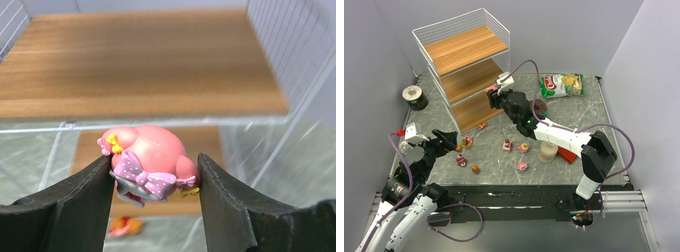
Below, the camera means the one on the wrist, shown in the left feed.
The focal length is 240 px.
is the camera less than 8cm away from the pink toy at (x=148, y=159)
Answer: No
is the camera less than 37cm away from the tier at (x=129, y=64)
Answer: Yes
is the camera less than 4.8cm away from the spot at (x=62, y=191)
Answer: No
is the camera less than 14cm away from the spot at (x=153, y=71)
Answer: No
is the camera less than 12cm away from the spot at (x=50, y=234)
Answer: Yes
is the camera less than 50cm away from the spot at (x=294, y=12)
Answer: Yes
